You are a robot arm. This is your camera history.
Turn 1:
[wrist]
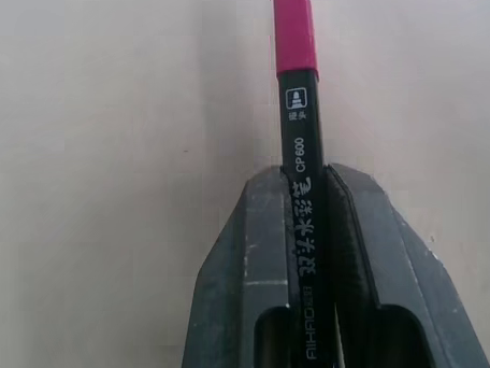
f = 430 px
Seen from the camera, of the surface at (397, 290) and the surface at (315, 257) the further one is the surface at (315, 257).
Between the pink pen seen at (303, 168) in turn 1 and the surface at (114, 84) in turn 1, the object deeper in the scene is the surface at (114, 84) in turn 1.
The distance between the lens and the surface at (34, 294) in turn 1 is 4.3 in.
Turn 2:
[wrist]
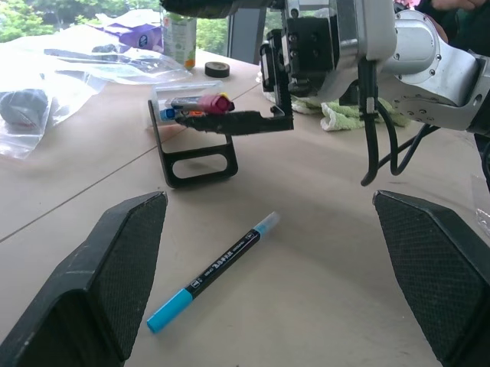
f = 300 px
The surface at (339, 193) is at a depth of 12.8 in.
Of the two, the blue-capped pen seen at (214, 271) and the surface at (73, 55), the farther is the surface at (73, 55).
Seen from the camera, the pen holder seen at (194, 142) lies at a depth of 14.7 in.
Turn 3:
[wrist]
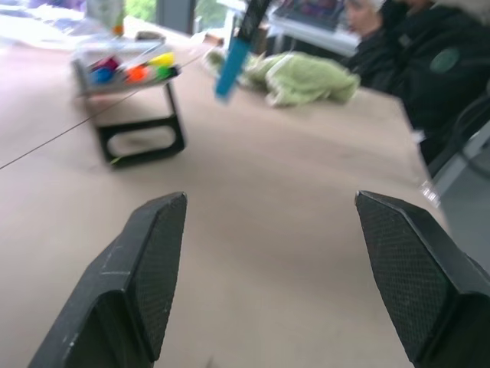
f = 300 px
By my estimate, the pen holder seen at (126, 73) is 9.6 in from the camera.
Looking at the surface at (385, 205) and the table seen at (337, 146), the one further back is the table seen at (337, 146).
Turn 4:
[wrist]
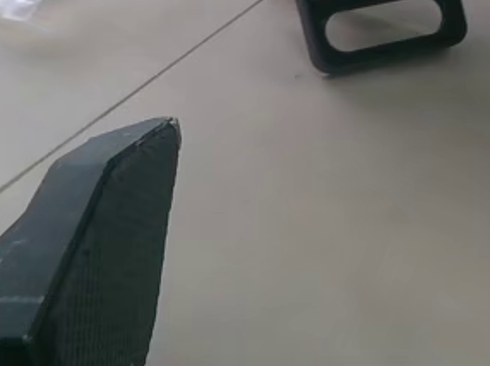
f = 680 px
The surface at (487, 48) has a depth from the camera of 12.2 in.
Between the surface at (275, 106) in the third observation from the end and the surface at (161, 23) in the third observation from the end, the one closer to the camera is the surface at (275, 106) in the third observation from the end.
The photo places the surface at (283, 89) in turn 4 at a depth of 11.9 in.
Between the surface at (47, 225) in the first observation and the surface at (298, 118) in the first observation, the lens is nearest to the surface at (298, 118) in the first observation.
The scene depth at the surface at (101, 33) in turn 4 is 13.2 in.
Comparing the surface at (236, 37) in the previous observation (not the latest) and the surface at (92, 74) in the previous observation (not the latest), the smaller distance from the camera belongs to the surface at (236, 37) in the previous observation (not the latest).
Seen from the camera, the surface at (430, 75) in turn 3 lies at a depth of 31.5 in.
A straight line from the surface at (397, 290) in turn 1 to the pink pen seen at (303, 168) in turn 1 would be 1.4 in long.
